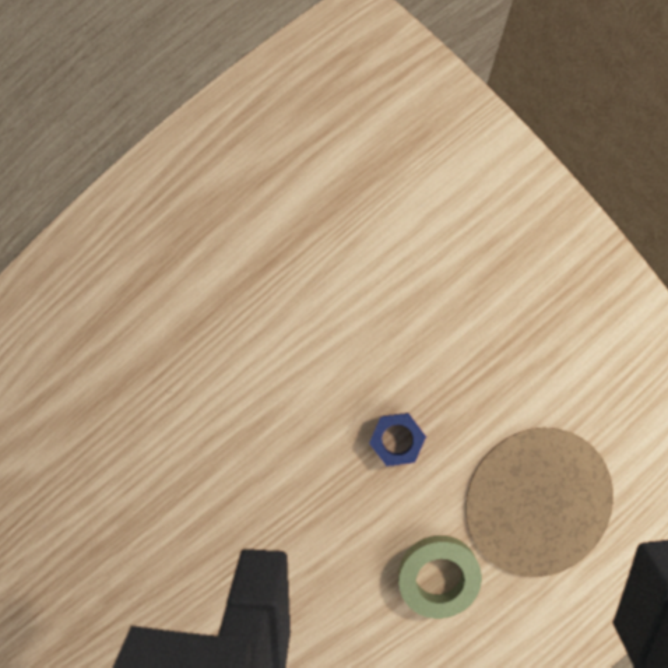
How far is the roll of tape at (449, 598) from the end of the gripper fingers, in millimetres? I estimate 301 millimetres.
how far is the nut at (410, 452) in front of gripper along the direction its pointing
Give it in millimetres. About 256 millimetres, forward only.
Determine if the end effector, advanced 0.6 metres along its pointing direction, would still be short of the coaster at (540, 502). No
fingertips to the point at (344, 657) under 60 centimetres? Yes
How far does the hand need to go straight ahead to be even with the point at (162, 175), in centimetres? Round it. About 35 centimetres along the axis.
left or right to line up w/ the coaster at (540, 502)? The answer is right.
